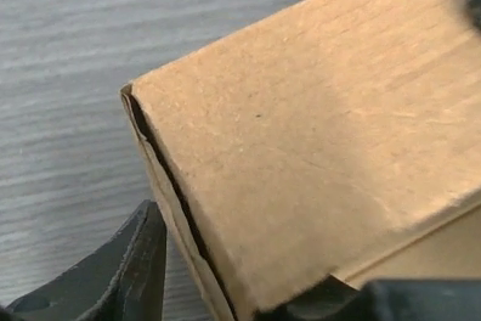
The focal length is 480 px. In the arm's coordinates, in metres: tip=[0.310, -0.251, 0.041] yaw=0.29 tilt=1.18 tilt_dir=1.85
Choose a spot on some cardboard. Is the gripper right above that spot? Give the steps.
Cardboard: pixel (323, 142)
Going straight down, the gripper lands at: (199, 219)
Offset right in the picture ≈ 0.020 m
Offset up in the picture ≈ -0.001 m
Picture right, in the arm's axes = (cos(yaw), sin(yaw)) = (cos(0.29), sin(0.29)) = (0.958, 0.286)
Picture up, in the arm's axes = (-sin(yaw), cos(yaw)) = (-0.286, 0.958)
Move = offset right * picture right + offset up * picture up = 0.020 * (0.958, 0.286) + (-0.001) * (-0.286, 0.958) = (0.019, 0.005) m
New position = tip + move = (0.310, -0.251) + (0.019, 0.005) = (0.329, -0.246) m
Distance to move = sqrt(0.019^2 + 0.005^2) = 0.01965 m
Lined up (within 0.02 m)? 0.01965 < 0.02, so yes
